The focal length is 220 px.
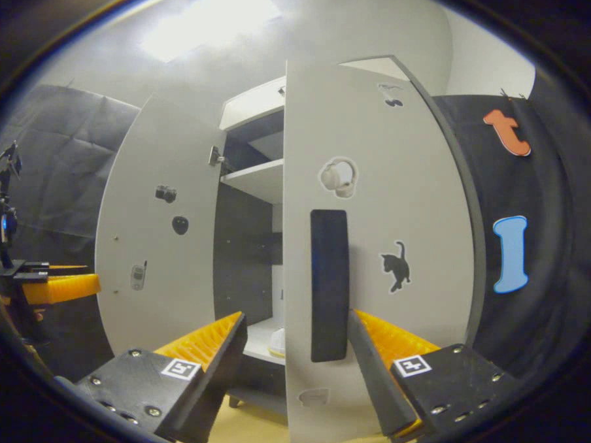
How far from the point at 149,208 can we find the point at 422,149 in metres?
0.45

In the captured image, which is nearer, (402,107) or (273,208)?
(402,107)

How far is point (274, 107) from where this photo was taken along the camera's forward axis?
42.3cm

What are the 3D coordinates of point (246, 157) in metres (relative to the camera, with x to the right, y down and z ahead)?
(-0.147, -0.220, 0.595)

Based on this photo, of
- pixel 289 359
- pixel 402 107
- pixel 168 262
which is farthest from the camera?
pixel 168 262

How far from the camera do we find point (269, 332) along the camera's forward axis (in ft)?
1.57

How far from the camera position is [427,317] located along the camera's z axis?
0.572 feet

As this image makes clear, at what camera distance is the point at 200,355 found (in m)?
0.08

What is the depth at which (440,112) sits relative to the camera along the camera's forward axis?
23.9 centimetres

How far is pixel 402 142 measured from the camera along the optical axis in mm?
229

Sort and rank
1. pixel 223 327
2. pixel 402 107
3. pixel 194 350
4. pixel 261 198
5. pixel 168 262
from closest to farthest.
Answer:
pixel 194 350 < pixel 223 327 < pixel 402 107 < pixel 168 262 < pixel 261 198

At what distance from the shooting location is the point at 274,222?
0.70 metres

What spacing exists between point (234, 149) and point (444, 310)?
61.5 centimetres

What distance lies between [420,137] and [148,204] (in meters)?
0.46

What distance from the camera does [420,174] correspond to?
0.22 meters

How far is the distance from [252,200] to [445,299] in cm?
56.1

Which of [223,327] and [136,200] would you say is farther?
[136,200]

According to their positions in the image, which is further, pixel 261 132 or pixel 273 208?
pixel 273 208

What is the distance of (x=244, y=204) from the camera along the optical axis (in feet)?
1.92

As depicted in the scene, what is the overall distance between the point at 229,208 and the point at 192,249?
6.98 inches

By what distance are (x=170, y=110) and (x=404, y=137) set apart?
47.0 cm

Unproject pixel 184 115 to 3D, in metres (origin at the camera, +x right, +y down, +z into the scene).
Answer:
(-0.264, -0.289, 0.384)

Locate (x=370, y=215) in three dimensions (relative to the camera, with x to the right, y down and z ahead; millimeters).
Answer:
(79, -8, 209)
